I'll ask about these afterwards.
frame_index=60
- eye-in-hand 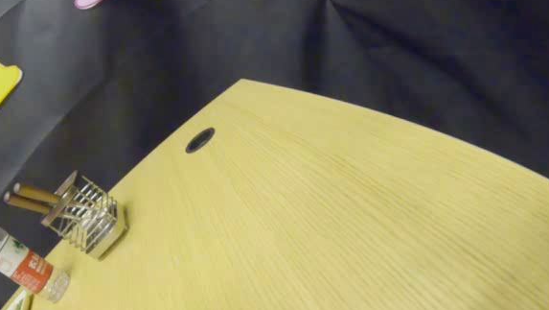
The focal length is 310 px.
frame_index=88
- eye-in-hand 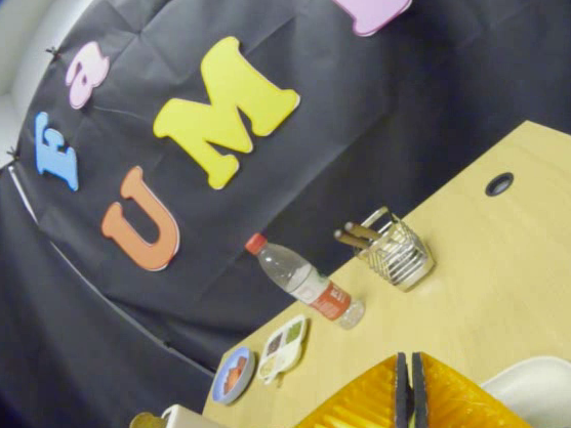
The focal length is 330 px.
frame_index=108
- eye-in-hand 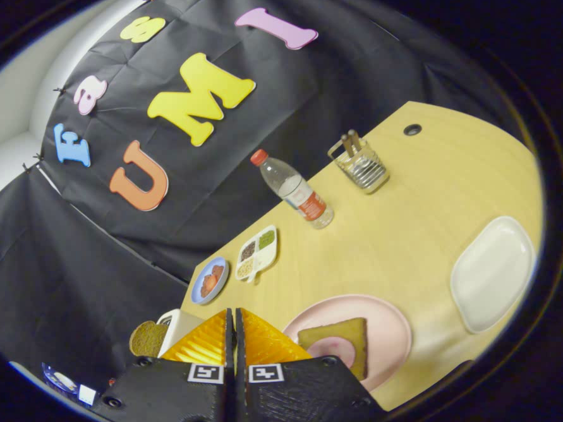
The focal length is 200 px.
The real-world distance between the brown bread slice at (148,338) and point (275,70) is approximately 92 centimeters.
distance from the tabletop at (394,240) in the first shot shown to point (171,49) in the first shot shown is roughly 69 centimeters
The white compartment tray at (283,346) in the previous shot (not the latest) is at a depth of 67 centimeters.
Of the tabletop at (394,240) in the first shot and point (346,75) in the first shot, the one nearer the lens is the tabletop at (394,240) in the first shot.
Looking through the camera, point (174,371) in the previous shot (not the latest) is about 110 centimeters away.
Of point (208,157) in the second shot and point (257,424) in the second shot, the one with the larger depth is point (208,157) in the second shot.
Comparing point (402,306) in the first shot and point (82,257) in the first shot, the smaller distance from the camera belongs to point (402,306) in the first shot.
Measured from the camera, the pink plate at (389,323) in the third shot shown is 19 centimeters away.
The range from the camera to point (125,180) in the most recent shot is 73 centimeters.
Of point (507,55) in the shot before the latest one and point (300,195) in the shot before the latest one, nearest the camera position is point (507,55) in the shot before the latest one.
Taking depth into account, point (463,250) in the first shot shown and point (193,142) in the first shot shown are 45 centimeters apart.
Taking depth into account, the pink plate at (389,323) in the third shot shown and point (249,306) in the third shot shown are 34 centimeters apart.
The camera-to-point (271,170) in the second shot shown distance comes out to 87 centimeters.
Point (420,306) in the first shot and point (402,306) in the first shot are 1 centimeter apart.
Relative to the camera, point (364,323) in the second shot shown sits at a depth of 52 centimeters.
